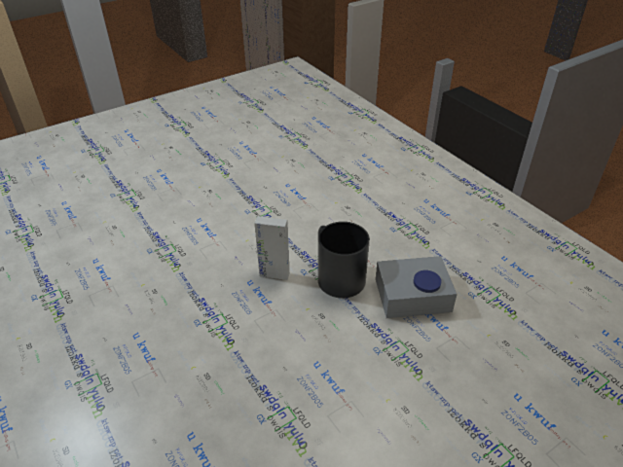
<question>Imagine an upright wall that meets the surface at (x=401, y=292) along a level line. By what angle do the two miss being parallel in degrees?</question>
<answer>90</answer>
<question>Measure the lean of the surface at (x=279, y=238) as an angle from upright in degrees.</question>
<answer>0</answer>
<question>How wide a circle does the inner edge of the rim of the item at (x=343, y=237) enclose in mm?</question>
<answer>85</answer>
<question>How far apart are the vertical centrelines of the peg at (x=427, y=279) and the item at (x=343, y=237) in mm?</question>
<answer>156</answer>
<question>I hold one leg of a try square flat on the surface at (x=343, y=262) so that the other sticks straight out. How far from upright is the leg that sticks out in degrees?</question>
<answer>90</answer>
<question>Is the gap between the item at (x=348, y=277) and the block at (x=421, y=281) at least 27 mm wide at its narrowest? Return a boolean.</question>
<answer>False</answer>
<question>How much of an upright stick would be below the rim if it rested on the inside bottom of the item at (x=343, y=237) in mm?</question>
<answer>104</answer>
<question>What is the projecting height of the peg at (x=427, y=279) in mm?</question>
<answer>8</answer>
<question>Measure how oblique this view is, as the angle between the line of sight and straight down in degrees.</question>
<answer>49</answer>
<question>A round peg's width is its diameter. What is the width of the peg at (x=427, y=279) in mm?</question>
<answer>48</answer>
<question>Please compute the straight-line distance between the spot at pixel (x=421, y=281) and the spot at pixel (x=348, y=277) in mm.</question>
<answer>129</answer>
